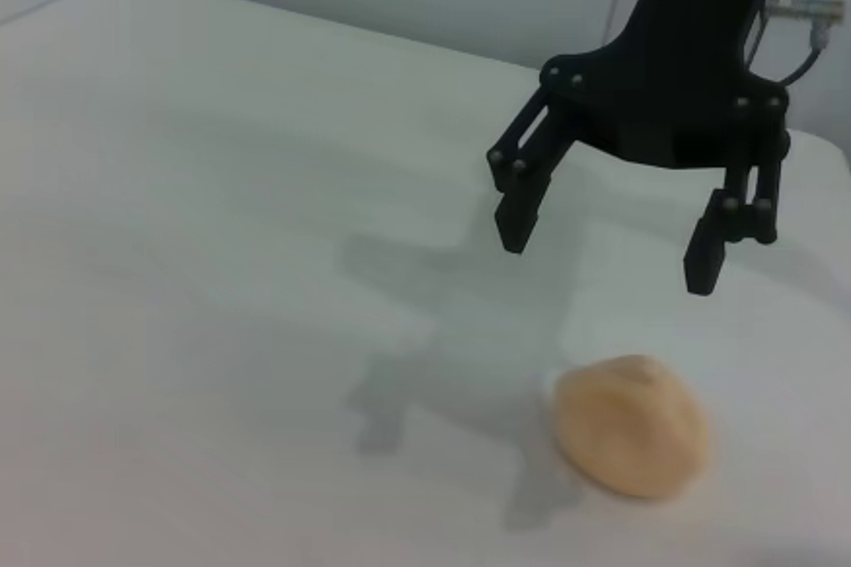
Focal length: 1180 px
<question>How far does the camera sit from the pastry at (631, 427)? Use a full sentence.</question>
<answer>The pastry at (631, 427) sits 45.5 centimeters from the camera.</answer>
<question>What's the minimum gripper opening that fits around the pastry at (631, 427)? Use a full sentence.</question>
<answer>For the pastry at (631, 427), the width is 5.9 centimeters.</answer>
